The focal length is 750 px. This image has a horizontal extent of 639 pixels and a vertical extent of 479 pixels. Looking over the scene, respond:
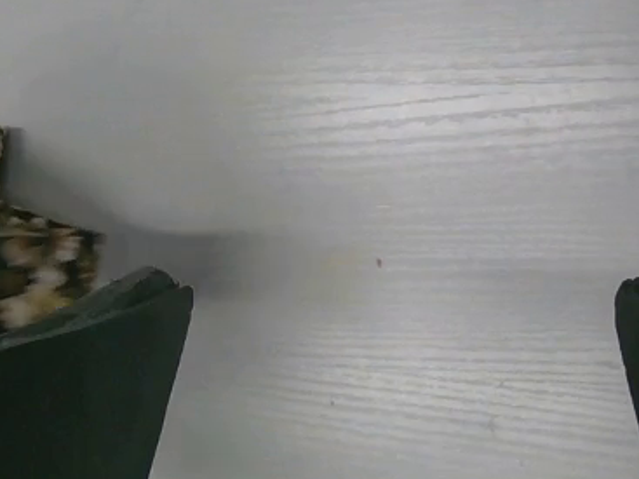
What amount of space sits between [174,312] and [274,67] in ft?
0.581

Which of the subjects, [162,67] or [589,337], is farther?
[162,67]

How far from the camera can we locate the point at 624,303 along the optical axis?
0.141 metres

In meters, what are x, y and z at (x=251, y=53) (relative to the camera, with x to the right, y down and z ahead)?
(-0.027, -0.076, 0.308)

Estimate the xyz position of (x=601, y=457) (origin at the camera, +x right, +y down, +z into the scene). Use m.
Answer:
(0.101, 0.078, 0.263)

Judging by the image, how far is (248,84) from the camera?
1.020 feet

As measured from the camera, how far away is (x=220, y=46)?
0.315 metres

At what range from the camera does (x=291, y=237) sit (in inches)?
12.17

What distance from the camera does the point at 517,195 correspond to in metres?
0.266

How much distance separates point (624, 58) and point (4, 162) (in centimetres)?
28.5

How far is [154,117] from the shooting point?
0.334 metres

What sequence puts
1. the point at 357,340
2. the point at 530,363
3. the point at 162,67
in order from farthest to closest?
the point at 162,67
the point at 357,340
the point at 530,363

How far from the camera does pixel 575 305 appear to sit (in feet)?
0.856

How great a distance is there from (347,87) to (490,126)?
0.194 ft

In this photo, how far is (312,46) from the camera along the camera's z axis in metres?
0.296

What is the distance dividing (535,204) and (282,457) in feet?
0.493

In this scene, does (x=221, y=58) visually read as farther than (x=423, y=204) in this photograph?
Yes

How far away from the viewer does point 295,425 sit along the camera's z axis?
1.044ft

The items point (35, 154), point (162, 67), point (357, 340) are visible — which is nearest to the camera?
point (357, 340)

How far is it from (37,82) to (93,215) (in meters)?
0.068

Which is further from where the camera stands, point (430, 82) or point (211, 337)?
point (211, 337)

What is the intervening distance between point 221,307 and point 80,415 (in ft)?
0.722

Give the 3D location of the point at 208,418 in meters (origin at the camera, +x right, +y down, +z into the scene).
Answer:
(-0.046, 0.077, 0.338)
